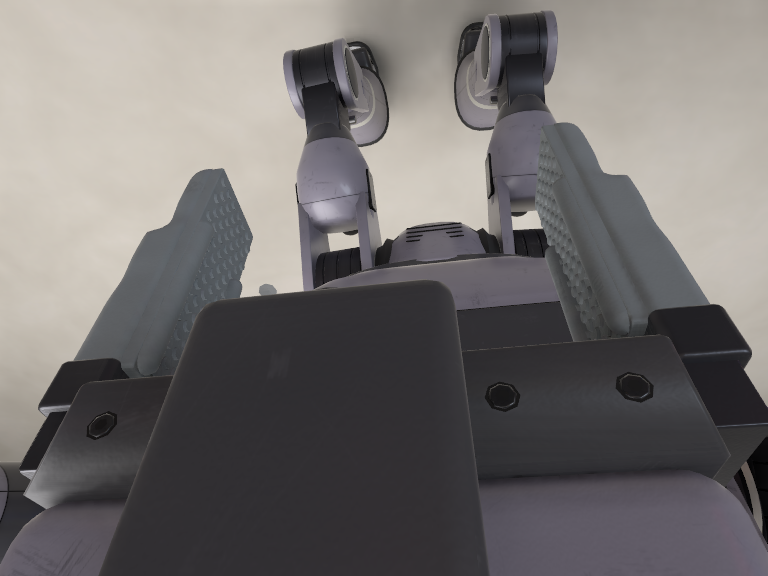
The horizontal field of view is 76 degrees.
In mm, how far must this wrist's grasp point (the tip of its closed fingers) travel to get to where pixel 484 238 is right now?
572

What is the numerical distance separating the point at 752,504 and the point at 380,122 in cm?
96.3

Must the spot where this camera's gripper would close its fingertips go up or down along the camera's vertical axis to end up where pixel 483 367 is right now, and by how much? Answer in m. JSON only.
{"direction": "down", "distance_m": 0.044}

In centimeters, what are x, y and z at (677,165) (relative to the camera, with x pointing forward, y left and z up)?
(136.9, -82.3, 34.3)

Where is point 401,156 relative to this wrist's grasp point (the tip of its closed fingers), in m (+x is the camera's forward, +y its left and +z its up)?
(1.203, -0.049, 0.333)

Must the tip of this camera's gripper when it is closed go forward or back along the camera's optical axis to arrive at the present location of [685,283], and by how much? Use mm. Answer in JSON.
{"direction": "back", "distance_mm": 65}

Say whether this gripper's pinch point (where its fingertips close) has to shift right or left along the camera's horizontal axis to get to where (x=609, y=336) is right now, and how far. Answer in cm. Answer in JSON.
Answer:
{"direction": "right", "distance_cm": 4.6}

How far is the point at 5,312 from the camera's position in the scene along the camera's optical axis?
72.33 inches

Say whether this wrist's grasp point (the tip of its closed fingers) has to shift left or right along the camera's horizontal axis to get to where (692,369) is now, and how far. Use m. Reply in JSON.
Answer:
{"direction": "right", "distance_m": 0.050}

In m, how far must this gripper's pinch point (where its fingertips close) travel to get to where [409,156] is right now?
1.250

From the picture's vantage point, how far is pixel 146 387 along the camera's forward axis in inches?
3.13

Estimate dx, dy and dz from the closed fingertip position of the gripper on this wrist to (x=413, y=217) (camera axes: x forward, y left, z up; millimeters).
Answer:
(1351, -91, 185)

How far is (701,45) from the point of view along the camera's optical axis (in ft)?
3.755

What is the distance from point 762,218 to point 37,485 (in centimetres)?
188.4

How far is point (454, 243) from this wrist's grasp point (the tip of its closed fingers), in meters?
0.522

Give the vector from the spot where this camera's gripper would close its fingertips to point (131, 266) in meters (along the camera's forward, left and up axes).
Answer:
(-0.035, 0.062, -0.027)

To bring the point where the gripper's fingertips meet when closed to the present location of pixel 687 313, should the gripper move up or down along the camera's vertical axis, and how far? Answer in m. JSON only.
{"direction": "down", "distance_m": 0.037}

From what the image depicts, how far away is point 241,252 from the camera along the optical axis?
0.156 metres

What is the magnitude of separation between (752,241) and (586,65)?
0.876 m

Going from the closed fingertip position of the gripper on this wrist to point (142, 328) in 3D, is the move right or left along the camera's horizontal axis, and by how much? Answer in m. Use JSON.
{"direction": "left", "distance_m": 0.052}
